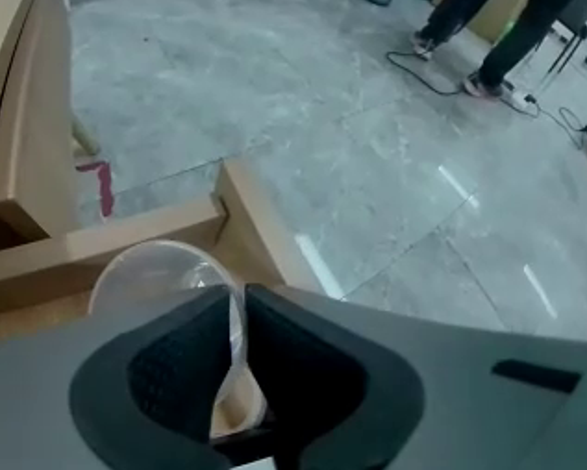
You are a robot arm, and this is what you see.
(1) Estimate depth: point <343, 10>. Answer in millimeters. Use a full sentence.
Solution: The camera sees point <343, 10> at a depth of 1133 millimeters.
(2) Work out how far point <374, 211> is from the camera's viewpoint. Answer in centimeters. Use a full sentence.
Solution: The distance between the lens and point <374, 211> is 67.2 centimeters.
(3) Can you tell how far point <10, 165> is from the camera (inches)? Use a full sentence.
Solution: The depth of point <10, 165> is 3.6 inches.
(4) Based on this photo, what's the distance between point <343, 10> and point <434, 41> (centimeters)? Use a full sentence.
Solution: As the crow flies, point <343, 10> to point <434, 41> is 49.2 centimeters.
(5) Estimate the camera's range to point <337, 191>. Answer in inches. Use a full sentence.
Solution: Looking through the camera, point <337, 191> is about 26.2 inches away.
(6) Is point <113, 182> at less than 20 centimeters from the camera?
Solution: no
